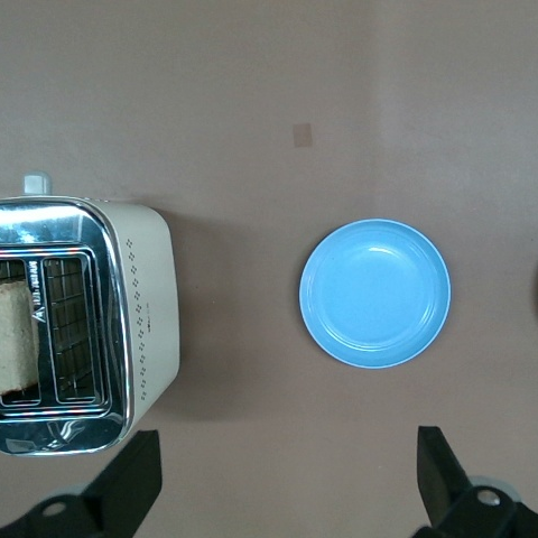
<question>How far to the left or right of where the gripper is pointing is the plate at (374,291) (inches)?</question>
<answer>right 3.3 inches</answer>
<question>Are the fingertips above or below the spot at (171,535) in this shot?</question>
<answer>above</answer>
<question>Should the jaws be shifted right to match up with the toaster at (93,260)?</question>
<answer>no</answer>
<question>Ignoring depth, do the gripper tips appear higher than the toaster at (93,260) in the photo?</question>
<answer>no</answer>
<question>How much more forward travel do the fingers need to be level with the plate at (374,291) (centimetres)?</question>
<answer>42.1 centimetres</answer>
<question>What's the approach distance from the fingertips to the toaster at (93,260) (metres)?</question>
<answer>0.237 metres</answer>
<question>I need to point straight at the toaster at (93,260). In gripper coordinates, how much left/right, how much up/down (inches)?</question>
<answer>left 7.8 inches, then up 2.1 inches</answer>
